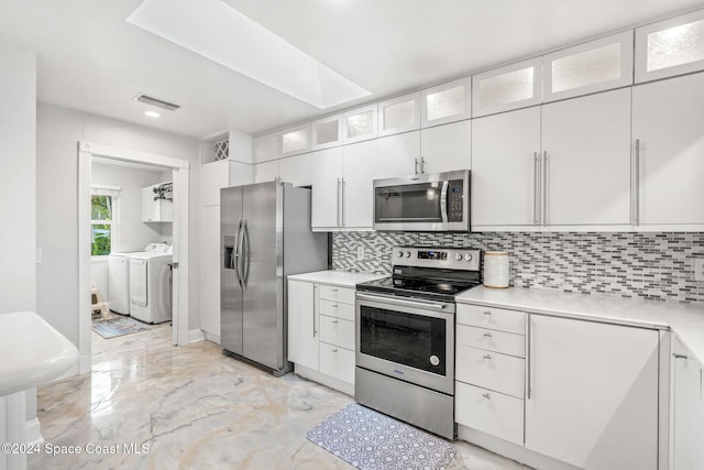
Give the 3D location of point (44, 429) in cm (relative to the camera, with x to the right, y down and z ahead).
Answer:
(-203, 128, 226)

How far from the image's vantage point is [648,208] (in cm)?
181

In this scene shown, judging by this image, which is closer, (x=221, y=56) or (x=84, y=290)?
(x=221, y=56)

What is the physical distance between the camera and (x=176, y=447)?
82.5 inches

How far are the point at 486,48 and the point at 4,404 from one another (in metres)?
2.86

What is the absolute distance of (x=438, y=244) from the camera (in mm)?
2842

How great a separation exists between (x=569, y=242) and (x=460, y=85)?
132 cm

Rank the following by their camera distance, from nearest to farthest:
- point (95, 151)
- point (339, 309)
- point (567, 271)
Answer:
point (567, 271) < point (339, 309) < point (95, 151)

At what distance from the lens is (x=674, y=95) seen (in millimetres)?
1746

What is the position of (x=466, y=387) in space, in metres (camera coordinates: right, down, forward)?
(0.70, 0.93, 2.08)

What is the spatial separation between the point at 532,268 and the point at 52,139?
410 cm

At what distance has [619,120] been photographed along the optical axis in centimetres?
189

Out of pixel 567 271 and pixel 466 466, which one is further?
pixel 567 271

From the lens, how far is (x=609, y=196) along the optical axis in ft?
6.27

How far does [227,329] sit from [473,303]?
8.37 ft

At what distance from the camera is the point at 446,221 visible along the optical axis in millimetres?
2412

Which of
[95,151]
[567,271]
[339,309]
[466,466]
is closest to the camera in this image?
[466,466]

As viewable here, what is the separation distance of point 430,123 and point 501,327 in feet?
4.98

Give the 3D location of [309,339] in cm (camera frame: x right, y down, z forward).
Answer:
(-36, 90, 294)

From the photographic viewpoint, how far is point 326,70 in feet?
9.38

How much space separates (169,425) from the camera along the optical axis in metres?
2.33

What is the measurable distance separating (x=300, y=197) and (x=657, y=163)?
2.53 m

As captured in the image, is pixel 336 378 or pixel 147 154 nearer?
pixel 336 378
